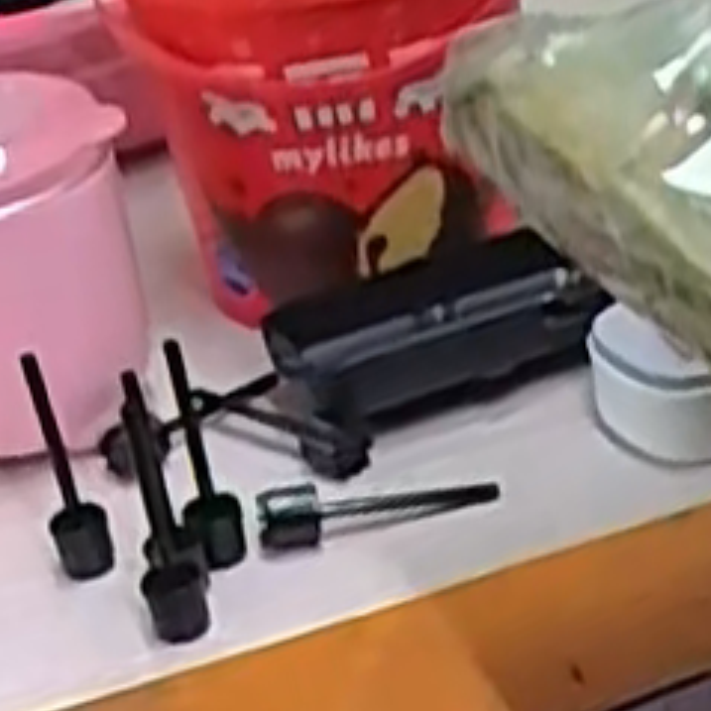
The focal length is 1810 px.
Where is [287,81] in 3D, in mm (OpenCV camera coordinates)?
(-19, -76, 522)

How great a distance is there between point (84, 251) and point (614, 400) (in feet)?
0.52

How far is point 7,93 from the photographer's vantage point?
1.696ft

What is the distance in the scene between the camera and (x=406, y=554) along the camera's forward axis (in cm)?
46.1

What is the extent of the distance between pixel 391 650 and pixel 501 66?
144 mm

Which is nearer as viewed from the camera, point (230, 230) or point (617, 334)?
point (617, 334)

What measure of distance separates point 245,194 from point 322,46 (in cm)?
5.7

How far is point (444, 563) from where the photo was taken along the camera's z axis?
1.496 feet

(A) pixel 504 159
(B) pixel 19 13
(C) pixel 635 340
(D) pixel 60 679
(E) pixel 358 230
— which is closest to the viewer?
(A) pixel 504 159

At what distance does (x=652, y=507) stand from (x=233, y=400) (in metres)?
0.14

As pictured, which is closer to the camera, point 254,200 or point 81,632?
point 81,632

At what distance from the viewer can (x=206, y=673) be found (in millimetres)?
431

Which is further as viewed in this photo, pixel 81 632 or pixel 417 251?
pixel 417 251

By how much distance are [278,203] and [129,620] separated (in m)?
0.15

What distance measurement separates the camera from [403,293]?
54.9 centimetres

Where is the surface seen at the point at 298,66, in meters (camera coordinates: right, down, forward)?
(-0.015, -0.080, 0.518)

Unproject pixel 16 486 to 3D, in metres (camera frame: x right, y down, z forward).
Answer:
(-0.096, 0.037, 0.523)

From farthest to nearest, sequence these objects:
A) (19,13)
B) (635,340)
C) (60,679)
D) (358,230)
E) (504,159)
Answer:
(19,13) > (358,230) > (635,340) > (60,679) > (504,159)

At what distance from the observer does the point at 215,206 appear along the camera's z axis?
1.838 feet

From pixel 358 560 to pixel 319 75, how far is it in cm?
14.2

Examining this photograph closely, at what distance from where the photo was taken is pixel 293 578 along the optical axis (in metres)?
0.47

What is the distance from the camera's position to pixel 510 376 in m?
0.53

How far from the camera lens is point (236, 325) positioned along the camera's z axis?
58.2 centimetres
